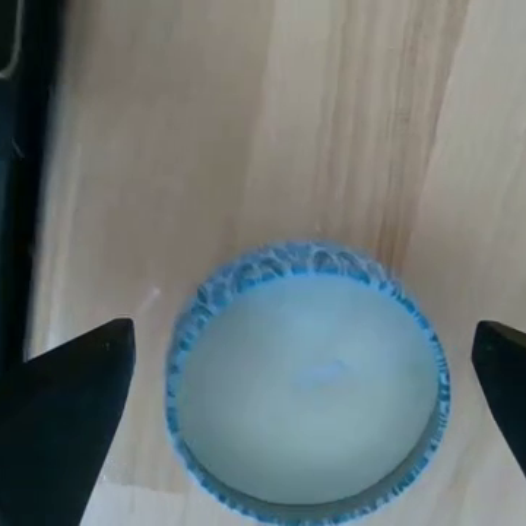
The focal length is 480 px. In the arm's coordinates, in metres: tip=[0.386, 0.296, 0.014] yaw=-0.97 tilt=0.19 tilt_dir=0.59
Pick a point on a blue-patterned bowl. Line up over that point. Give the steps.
Blue-patterned bowl: at (307, 371)
Going straight down, the gripper lands at: (311, 342)
Error right in the picture ≈ -0.001 m
Error up in the picture ≈ -0.004 m
Picture right, in the arm's axes = (cos(yaw), sin(yaw)) = (cos(-0.97), sin(-0.97)) = (0.565, -0.825)
Picture up, in the arm's axes = (-sin(yaw), cos(yaw)) = (0.825, 0.565)
Move = error right · picture right + error up · picture up = -0.001 · (0.565, -0.825) + (-0.004) · (0.825, 0.565) = (-0.004, -0.001) m
New position = tip + move = (0.386, 0.296) + (-0.004, -0.001) = (0.382, 0.295) m
Distance to move = √((-0.004)² + (-0.001)²) = 0.004 m
Lined up already (within 0.02 m)? 0.004 < 0.02, so yes
